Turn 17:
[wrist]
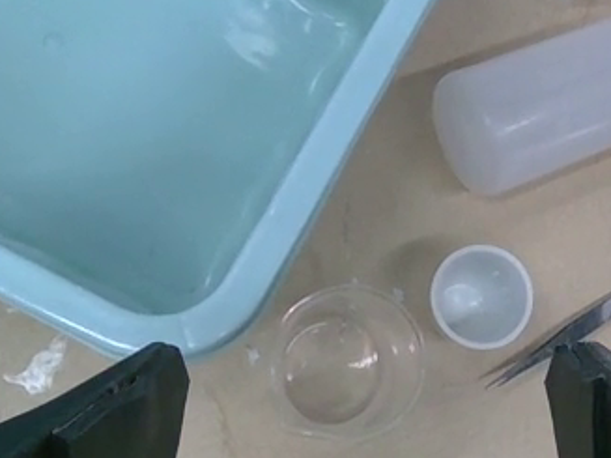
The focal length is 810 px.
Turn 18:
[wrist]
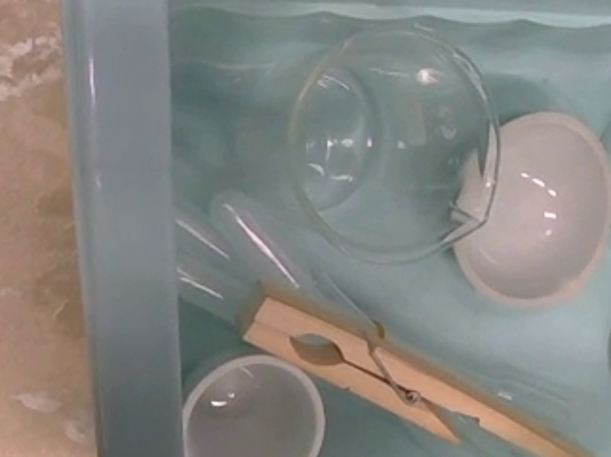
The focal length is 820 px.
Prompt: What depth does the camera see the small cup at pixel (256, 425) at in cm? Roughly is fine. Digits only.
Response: 26

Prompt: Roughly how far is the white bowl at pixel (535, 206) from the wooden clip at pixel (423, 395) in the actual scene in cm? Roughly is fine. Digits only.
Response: 8

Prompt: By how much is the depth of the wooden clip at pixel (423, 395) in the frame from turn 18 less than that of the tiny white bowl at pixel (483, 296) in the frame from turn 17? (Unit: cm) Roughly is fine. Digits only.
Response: 9

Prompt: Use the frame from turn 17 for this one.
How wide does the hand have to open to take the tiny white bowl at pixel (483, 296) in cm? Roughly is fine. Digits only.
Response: 4

